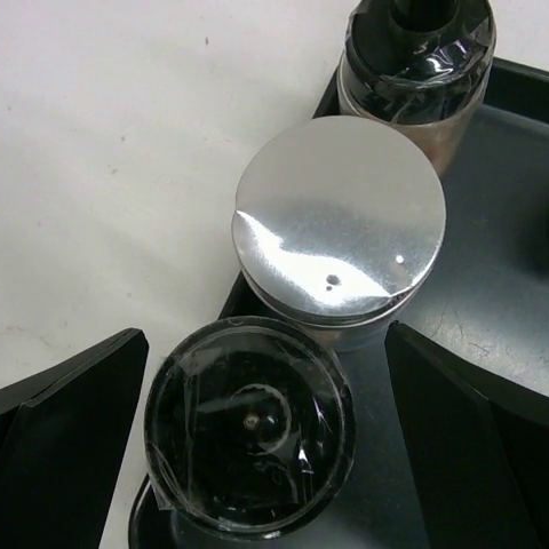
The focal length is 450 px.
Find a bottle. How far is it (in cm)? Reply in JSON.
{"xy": [416, 62], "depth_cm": 16.7}
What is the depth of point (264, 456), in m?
0.13
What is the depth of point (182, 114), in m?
0.30
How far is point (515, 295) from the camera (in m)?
0.25
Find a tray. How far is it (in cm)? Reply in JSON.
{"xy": [504, 302], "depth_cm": 25.0}
